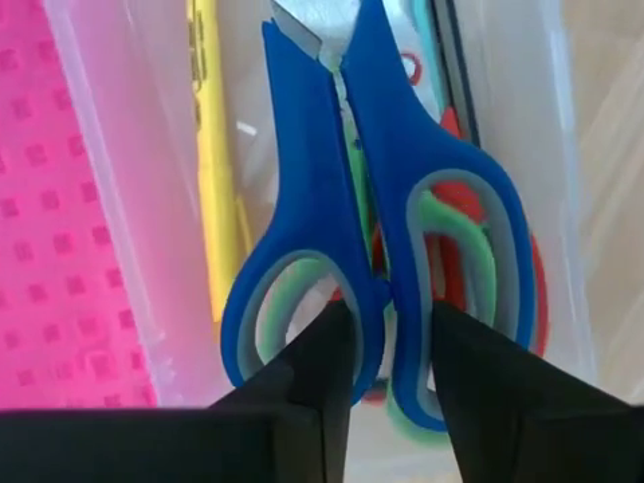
Could you estimate how far the blue-handled scissors at (388, 201) is from the camera? Reply in plain English.
Close to 9.1 cm.
If you stretched a string from the blue-handled scissors at (388, 201) straight to point (191, 420), how long would it be? Reply in plain English.
Looks like 6.5 cm.
What is the depth value of point (191, 420)? Reply in plain English.
Roughly 3.6 cm.
If I'm looking through this camera, how far away is point (518, 358)? Reply in plain English.
It's 7.1 cm away.
From the camera's viewpoint, is point (467, 269) closer in than point (510, 440)?
No.
Is distance camera to point (364, 259) smaller than 7 cm?
No.
how far away is point (372, 128) from the camera in this shot
Reply in plain English.
Roughly 8.9 cm.
Range to point (30, 156)? Reply in plain English.
Roughly 16.2 cm.
